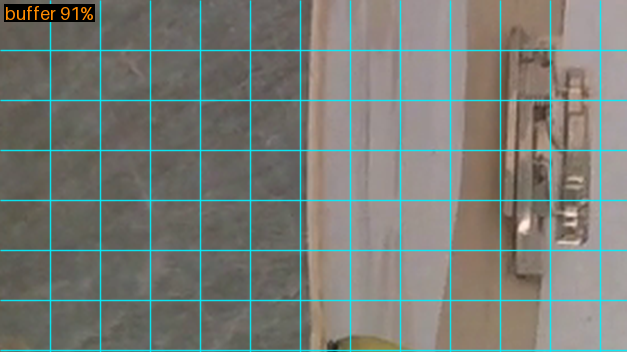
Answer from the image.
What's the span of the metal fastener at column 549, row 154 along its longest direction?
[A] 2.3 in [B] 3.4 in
B
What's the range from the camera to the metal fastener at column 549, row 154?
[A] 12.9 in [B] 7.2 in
A
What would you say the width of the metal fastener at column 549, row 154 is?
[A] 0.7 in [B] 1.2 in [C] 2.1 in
B
